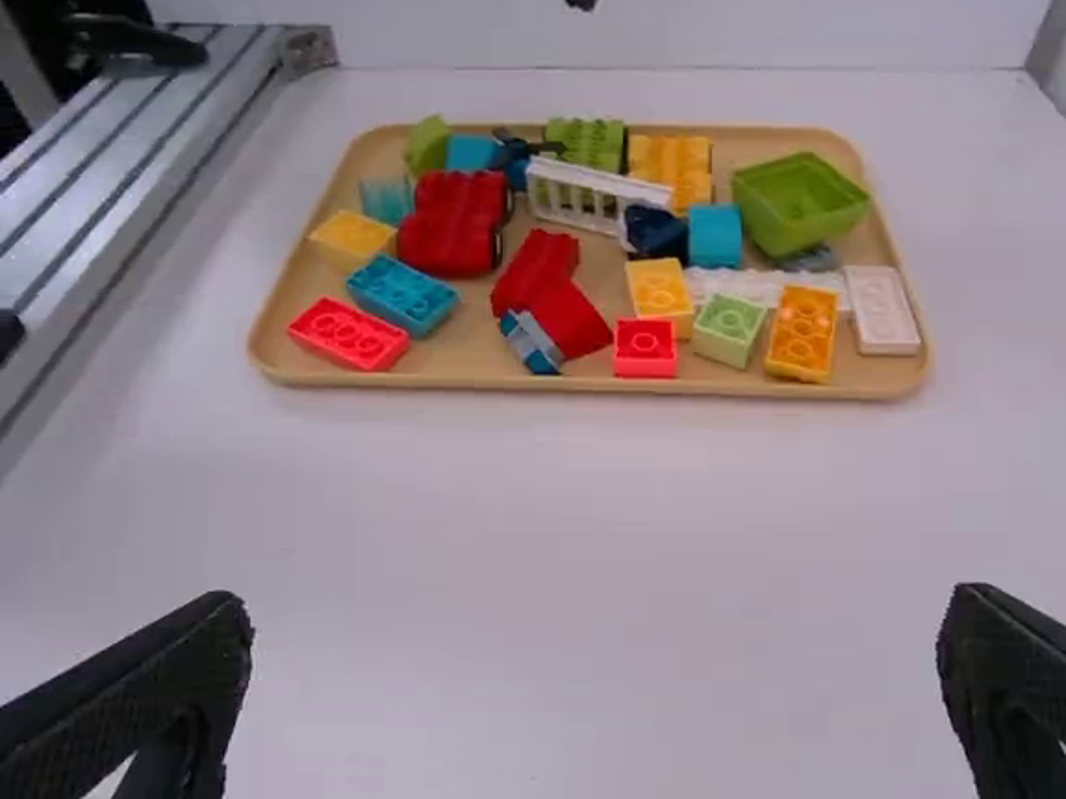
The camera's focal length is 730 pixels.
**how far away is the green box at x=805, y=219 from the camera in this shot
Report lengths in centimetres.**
41.8

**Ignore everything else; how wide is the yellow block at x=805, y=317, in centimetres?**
3.2

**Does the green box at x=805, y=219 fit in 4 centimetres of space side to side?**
No.

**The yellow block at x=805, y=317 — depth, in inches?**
15.7

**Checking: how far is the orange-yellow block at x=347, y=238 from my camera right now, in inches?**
17.8

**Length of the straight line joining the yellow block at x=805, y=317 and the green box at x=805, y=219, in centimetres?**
6.1

